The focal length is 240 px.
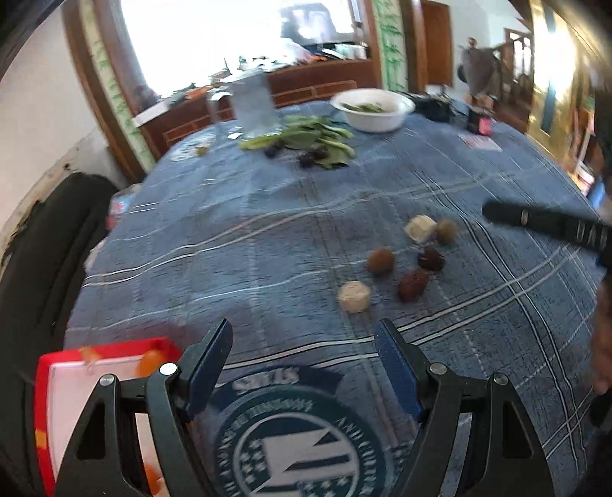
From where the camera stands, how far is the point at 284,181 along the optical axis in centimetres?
30.3

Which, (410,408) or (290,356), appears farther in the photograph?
(290,356)

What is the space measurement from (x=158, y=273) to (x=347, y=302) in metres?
0.217

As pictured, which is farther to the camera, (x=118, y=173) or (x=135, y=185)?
(x=118, y=173)

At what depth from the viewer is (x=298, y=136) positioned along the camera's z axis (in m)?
0.361

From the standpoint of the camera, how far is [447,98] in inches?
13.73

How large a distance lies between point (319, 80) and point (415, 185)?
904 millimetres

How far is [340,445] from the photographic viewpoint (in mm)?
115

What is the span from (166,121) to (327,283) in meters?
1.188

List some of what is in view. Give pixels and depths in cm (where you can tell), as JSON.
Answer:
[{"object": "black sofa", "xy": [42, 268]}, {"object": "glass jug", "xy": [253, 105]}, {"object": "white bowl", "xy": [373, 109], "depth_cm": 34.6}, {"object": "blue plaid tablecloth", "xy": [268, 237], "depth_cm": 24.1}, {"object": "red-rimmed white tray", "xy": [77, 386]}]

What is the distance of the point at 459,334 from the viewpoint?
5.62 inches

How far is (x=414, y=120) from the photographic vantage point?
0.382 m

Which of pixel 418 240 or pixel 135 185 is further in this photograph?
pixel 135 185

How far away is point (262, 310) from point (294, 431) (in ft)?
0.318

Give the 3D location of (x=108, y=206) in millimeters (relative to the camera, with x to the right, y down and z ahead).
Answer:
(-955, -257, 838)

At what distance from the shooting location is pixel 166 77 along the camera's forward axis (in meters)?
0.842

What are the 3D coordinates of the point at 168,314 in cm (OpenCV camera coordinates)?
(-13.2, 5.4, 20.0)

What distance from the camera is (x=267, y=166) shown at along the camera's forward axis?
0.342 metres
